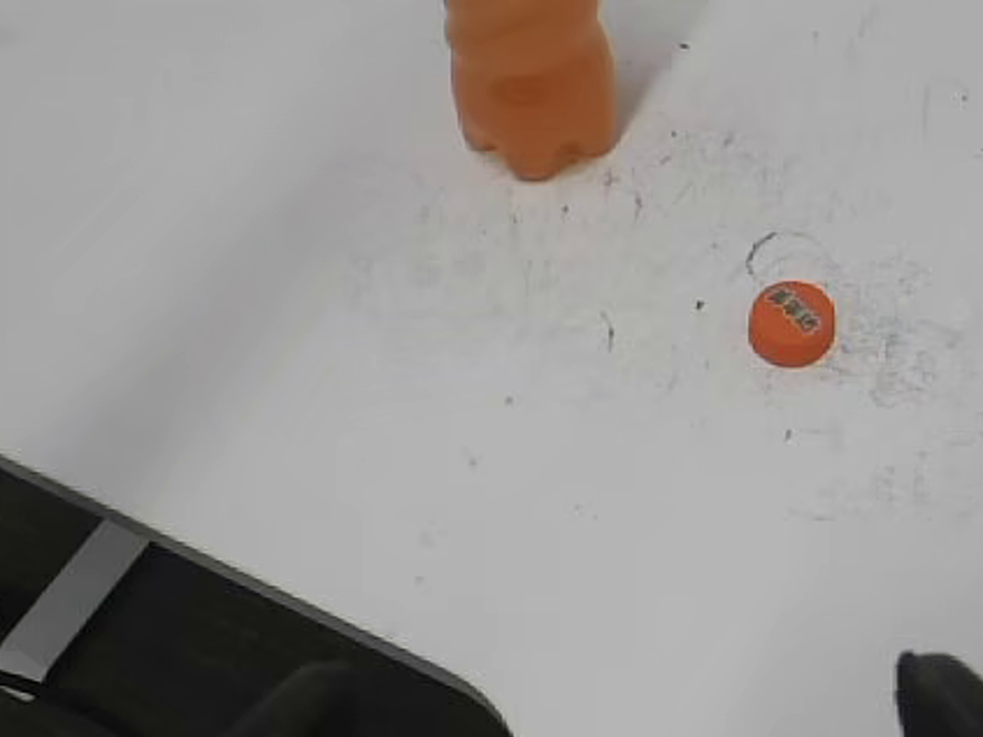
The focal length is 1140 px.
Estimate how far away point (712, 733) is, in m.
0.331
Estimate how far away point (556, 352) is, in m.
0.403
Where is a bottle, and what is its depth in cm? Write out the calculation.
Pixel: (533, 59)
Edges: (454, 89), (614, 89)
Apparent size = 614 - 454 = 160 px
Physical size ≈ 6.0 cm
Distance = focal length × physical size / apparent size = 1140 × 6.0 / 160 = 42.8 cm
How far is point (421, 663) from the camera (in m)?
0.347
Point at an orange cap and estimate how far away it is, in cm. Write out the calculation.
Pixel: (791, 324)
Edges: (749, 324), (835, 324)
Apparent size = 835 - 749 = 86 px
Physical size ≈ 2.9 cm
Distance = focal length × physical size / apparent size = 1140 × 2.9 / 86 = 38.4 cm
